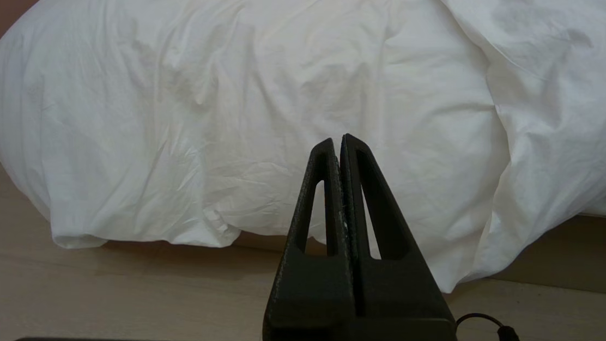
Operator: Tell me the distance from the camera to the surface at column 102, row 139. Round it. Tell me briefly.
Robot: Somewhere near 0.59m.
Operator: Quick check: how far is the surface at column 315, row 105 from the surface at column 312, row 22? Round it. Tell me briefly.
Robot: About 0.13m, straight-line.
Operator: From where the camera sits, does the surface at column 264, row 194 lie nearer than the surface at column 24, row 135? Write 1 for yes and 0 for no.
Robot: 1
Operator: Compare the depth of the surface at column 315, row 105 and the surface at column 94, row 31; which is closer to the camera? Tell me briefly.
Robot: The surface at column 315, row 105.
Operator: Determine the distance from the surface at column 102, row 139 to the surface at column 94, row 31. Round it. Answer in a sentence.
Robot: That's roughly 0.18m.
